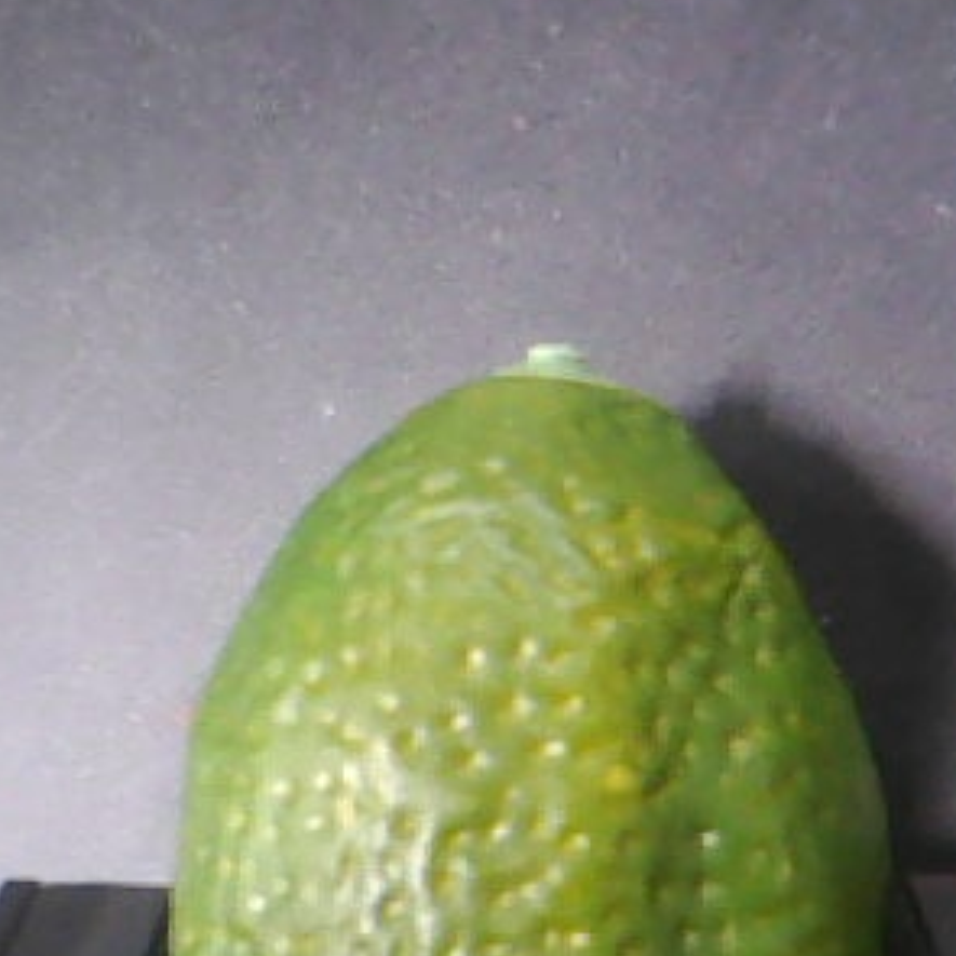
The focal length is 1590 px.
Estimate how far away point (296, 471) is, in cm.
15.4
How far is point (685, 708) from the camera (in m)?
0.102
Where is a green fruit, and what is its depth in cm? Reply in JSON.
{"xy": [526, 912], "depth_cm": 9.9}
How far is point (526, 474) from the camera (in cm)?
10.7
